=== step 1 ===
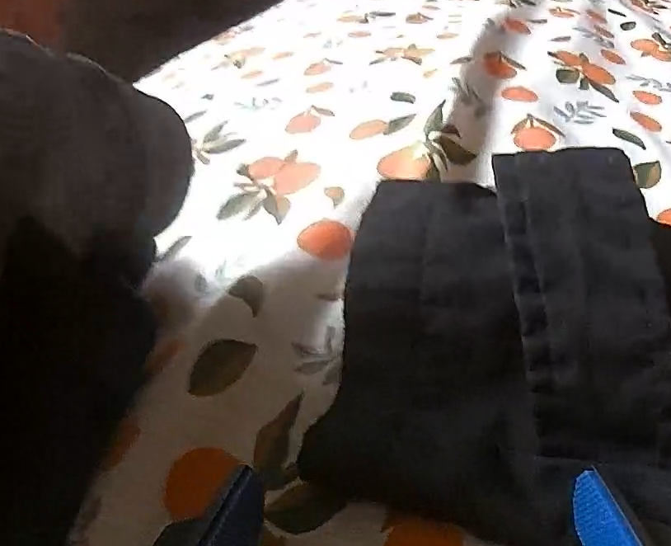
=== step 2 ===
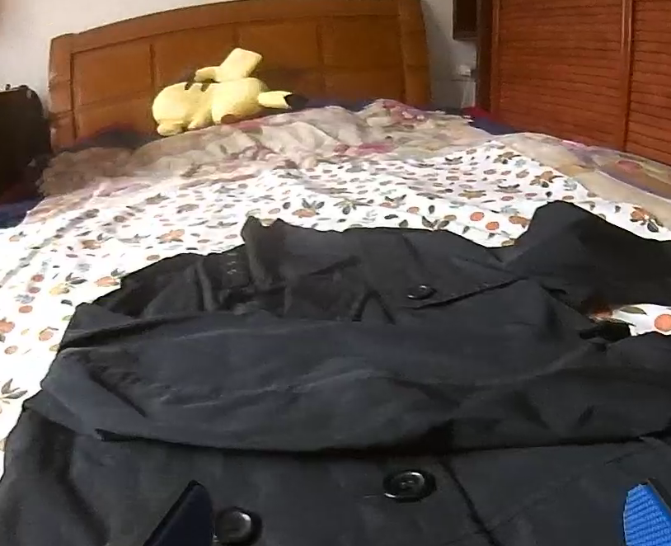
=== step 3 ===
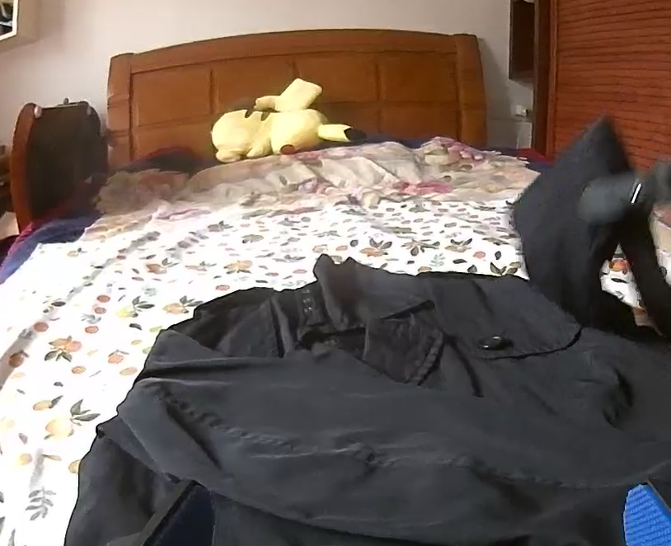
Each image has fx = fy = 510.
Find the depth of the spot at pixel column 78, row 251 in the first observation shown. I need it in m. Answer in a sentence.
The depth is 0.124 m.
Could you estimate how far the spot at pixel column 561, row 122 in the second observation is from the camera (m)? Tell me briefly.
Depth: 1.307 m.
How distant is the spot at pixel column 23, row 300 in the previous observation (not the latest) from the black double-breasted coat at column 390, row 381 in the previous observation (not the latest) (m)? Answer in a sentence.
I get 0.508 m.
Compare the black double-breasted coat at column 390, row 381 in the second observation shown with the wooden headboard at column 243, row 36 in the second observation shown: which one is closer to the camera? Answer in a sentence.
The black double-breasted coat is nearer the lens.
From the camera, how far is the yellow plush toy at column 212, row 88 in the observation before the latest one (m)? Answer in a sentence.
The yellow plush toy at column 212, row 88 in the observation before the latest one sits about 1.668 m away.
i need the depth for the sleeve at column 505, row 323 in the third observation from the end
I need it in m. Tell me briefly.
Somewhere near 0.123 m.
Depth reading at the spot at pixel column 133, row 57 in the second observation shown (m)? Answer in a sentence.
I'd say 1.712 m.
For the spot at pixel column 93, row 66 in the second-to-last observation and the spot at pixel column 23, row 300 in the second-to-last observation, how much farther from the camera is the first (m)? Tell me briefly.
Just about 1.122 m.
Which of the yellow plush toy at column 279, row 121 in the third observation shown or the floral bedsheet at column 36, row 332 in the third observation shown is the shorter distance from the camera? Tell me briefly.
The floral bedsheet, I think.
